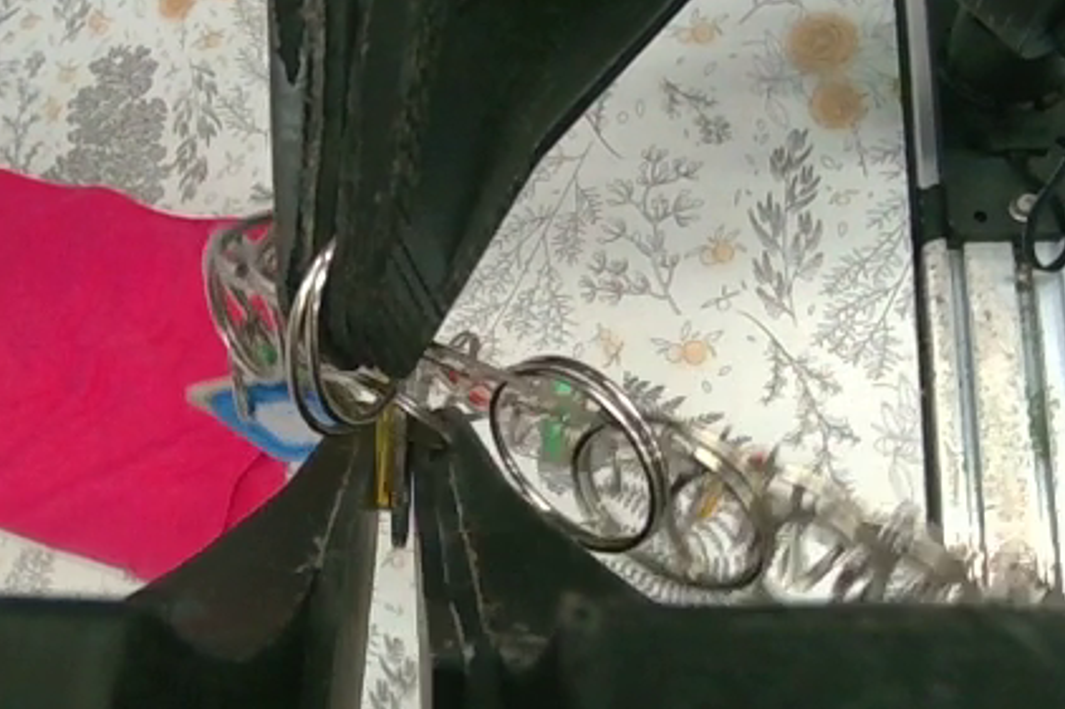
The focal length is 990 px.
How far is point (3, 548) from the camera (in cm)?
60.1
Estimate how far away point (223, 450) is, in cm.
55.8
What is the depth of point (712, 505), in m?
0.48
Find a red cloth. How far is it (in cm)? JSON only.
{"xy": [51, 341], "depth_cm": 62.1}
